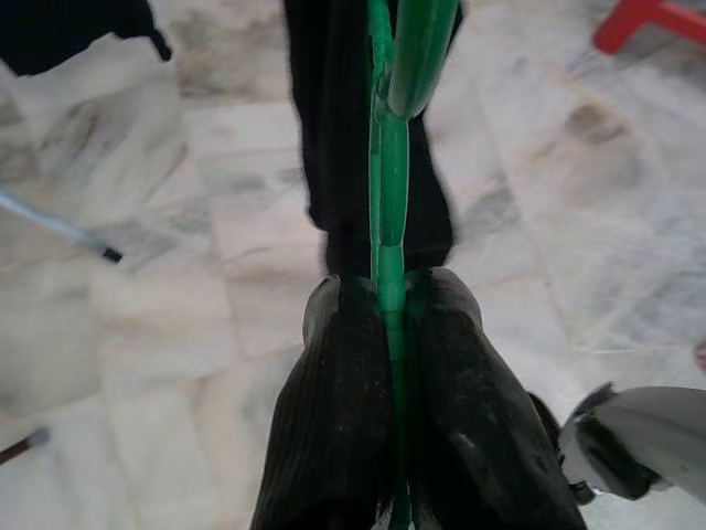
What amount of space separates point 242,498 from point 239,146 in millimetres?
682

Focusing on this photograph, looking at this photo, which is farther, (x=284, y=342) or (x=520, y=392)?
(x=284, y=342)

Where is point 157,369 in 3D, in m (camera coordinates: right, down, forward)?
(-0.377, 0.197, 0.837)

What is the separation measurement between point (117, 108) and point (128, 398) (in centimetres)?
61.7

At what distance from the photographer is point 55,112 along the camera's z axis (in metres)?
0.983

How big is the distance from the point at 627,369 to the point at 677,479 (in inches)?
22.12

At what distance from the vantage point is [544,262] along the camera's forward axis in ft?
2.885

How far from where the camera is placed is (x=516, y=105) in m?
0.968

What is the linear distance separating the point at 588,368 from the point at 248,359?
625 millimetres

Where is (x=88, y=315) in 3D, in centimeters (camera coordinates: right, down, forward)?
(-52.3, 9.9, 86.5)

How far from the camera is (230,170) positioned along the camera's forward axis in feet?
3.049

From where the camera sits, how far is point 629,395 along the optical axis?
1.230ft

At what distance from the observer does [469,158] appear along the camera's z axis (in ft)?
3.087

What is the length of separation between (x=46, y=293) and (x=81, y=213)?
6.75 inches

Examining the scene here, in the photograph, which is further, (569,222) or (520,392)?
(569,222)

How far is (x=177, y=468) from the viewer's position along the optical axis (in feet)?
2.640

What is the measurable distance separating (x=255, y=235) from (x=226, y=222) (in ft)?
0.217

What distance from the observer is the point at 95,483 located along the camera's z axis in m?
0.798

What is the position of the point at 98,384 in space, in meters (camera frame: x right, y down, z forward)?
(-0.487, 0.226, 0.836)

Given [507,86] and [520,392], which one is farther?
[507,86]

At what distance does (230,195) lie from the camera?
0.915m
